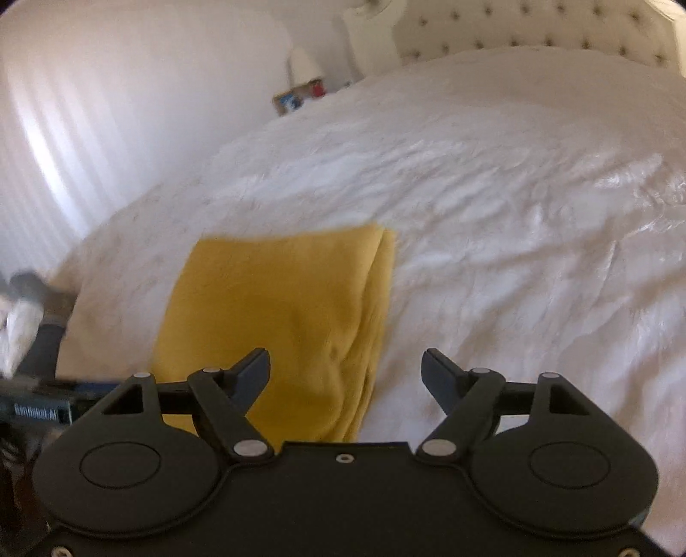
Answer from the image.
How far is the cloth located at <279, 309> from me, looking through this camera?
A: 14.2 cm
B: 9.2 cm
C: 22.0 cm
D: 34.1 cm
C
What distance separates the cloth located at <279, 309> from the surface at <480, 429>?
A: 17.6 cm
B: 25.3 cm
A
At what distance from the camera does the surface at <480, 429> appear?
A: 12.7 cm
B: 6.3 cm
B
What's the straight distance from the surface at <225, 123> over to the surface at <329, 43>?
A: 296.4 cm
B: 34.7 cm
C: 145.0 cm
D: 70.9 cm
D
Which is closer to the camera if you compare the surface at <275, 14> and the surface at <144, 97>?
A: the surface at <144, 97>
B: the surface at <275, 14>
A
Taking 10 cm as the threshold, is the surface at <343, 398> beyond it from the camera?
A: Yes
B: No
A
Please report the distance between the lens and the surface at <225, 123>.
A: 294.3 cm
B: 69.6 cm
C: 33.8 cm
D: 143.1 cm
D
